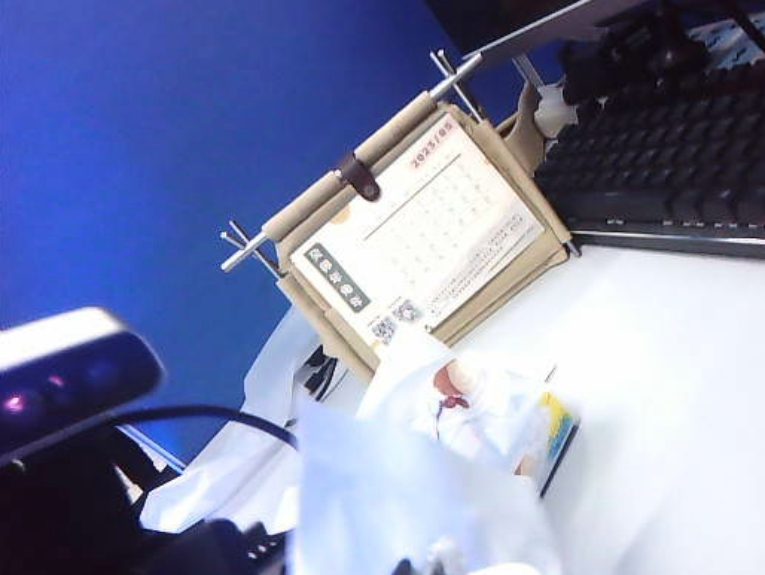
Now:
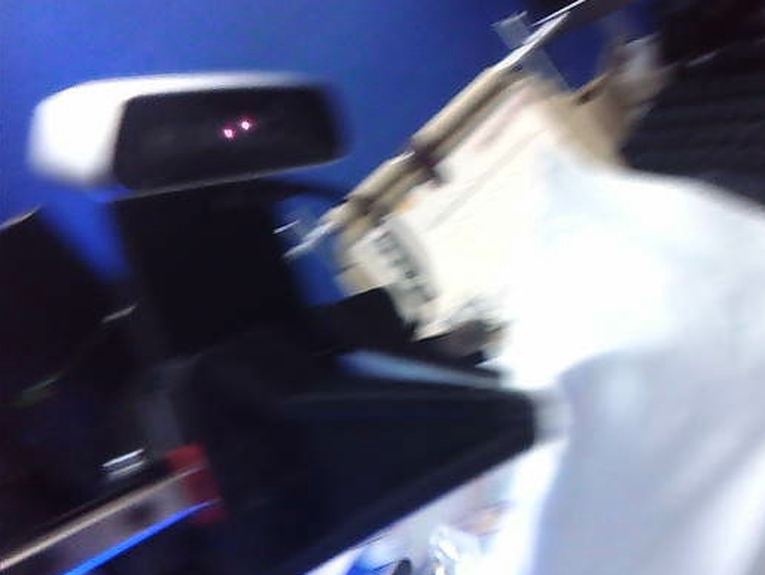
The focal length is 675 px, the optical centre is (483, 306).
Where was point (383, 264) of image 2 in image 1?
[316, 273]
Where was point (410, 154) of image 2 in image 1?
[344, 170]
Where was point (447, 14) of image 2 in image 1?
[375, 50]
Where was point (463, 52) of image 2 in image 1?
[390, 86]
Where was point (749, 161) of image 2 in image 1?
[642, 182]
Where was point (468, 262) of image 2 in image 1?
[397, 271]
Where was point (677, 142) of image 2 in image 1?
[583, 167]
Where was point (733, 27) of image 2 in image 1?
[629, 73]
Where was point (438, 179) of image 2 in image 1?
[371, 194]
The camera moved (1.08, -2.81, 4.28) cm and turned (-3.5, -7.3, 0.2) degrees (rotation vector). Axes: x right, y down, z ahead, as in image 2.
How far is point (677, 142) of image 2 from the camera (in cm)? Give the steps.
In image 1: (583, 167)
Lens distortion: small
With the camera's turn undone = (583, 167) rotated by (3.5, 7.3, -0.2) degrees = (675, 118)
Disparity in y = 118 - 142 = -24 px
Pixels from centre = 118 - 306 = -188 px
Depth = (focal length × move down - pixels from centre × move ahead) / disparity = (675 × (-2.81) - (-188) × 4.28) / (-24) = (-1896.75 - (-804.64)) / (-24) = -1092.11 / (-24) = 45.5 cm
